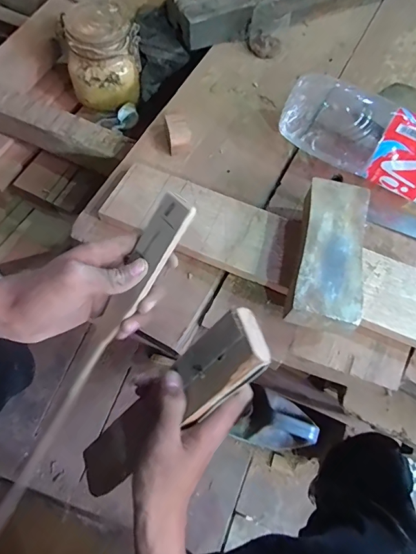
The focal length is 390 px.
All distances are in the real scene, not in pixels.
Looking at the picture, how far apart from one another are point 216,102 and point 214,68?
0.065m

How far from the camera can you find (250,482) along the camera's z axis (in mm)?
966

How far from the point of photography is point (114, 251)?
0.318 m

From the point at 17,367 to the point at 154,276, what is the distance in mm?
321

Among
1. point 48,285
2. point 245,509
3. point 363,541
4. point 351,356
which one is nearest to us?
point 48,285

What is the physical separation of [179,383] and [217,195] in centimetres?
24.7

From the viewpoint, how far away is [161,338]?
423mm

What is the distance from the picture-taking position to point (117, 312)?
32.4cm

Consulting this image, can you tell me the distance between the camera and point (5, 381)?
0.518 metres

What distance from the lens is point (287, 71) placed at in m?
0.587

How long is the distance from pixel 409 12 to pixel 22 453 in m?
1.223

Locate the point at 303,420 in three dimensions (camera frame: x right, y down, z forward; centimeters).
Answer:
(19.2, 28.8, 78.7)

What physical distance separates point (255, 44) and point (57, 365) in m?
0.863

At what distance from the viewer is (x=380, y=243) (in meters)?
0.476

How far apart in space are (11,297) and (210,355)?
0.498 ft

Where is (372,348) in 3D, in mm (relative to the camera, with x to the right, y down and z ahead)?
(176, 77, 422)

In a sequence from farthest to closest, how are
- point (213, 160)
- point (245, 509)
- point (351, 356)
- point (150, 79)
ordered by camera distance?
point (245, 509) > point (150, 79) > point (213, 160) > point (351, 356)

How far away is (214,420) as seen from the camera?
30.9cm

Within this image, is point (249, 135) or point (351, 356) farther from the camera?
point (249, 135)

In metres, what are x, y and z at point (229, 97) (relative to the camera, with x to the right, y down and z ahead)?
(0.031, -0.257, 0.564)

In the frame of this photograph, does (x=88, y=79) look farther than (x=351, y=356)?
Yes

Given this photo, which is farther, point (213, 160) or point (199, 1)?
point (199, 1)

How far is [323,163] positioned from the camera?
0.523m
